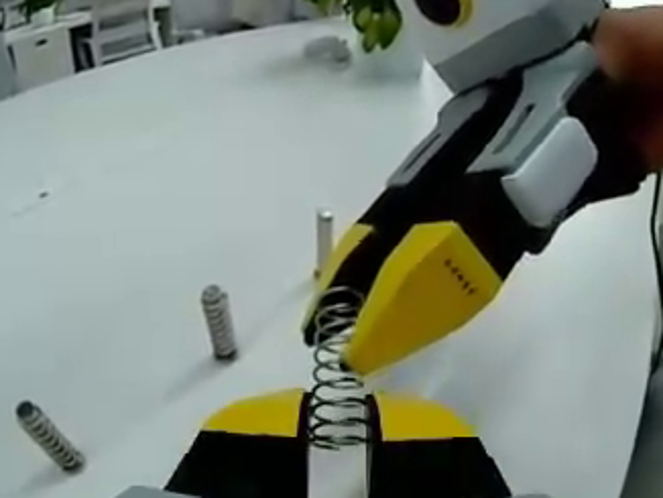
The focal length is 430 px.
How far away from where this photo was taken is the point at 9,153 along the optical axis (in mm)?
517

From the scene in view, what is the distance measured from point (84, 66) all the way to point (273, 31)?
6.780 feet

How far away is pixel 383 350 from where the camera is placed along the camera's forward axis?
117mm

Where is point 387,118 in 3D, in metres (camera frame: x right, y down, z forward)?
(0.082, -0.191, 0.608)

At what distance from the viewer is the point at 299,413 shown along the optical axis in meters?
0.10

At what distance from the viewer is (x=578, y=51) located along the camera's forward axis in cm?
11.9

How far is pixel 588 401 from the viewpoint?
232 mm

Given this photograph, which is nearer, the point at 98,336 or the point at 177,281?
the point at 98,336

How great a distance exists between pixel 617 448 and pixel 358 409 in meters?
0.20

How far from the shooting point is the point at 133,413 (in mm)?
229

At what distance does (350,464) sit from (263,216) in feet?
0.82

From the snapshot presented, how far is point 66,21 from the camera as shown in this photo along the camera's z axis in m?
2.23

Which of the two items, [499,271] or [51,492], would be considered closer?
[499,271]

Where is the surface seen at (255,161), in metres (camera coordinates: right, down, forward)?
(-0.090, -0.101, 0.489)

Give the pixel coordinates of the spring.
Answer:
(338, 379)

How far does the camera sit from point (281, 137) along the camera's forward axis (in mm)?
548

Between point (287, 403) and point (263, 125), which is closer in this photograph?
point (287, 403)

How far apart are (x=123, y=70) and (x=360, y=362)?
3.380 ft
